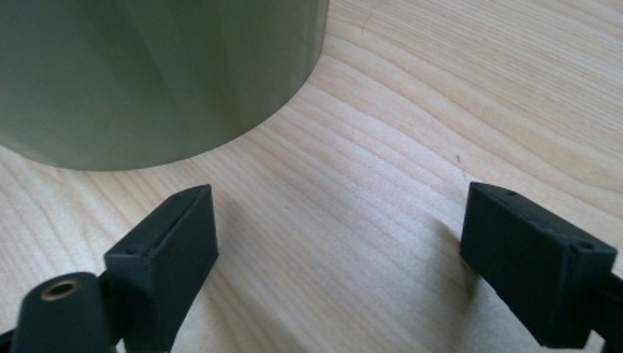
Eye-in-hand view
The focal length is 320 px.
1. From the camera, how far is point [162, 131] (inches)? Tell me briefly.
Looking through the camera, point [162, 131] is about 4.0 inches away.
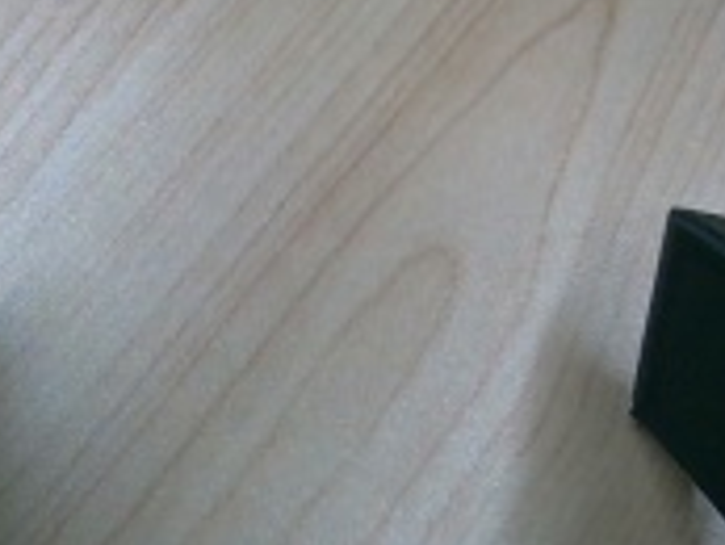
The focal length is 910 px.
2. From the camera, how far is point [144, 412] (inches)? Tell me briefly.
Looking through the camera, point [144, 412] is about 3.9 inches away.
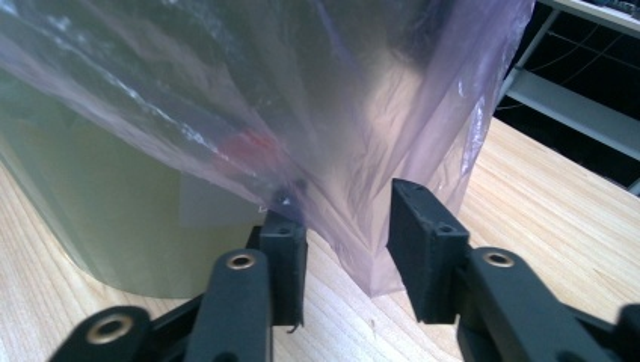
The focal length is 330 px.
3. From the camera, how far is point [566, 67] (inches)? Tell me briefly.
Looking through the camera, point [566, 67] is about 63.2 inches away.
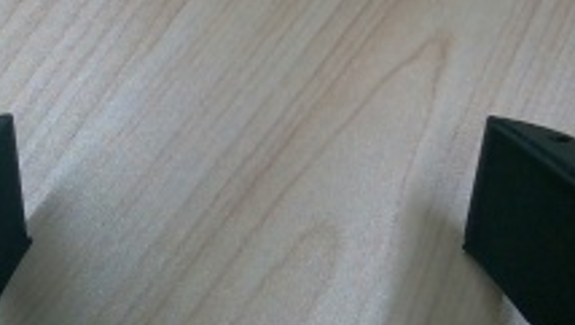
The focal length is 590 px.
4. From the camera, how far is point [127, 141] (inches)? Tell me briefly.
Looking through the camera, point [127, 141] is about 4.2 inches away.
